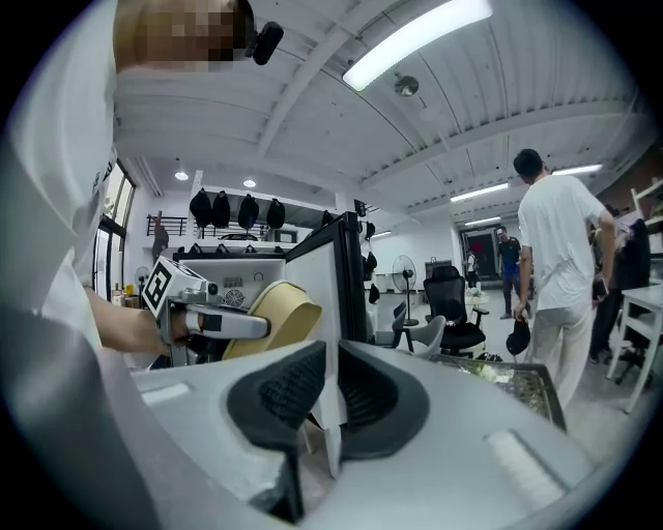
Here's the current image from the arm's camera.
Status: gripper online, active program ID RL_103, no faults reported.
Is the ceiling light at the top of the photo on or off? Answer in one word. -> On
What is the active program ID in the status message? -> The active program ID is RL_103.
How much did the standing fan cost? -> I can't tell what the fan cost from the photo.
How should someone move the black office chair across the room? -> Hold it by the backrest and roll it slowly, keeping clear of people and furniture.
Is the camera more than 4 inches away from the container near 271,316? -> yes
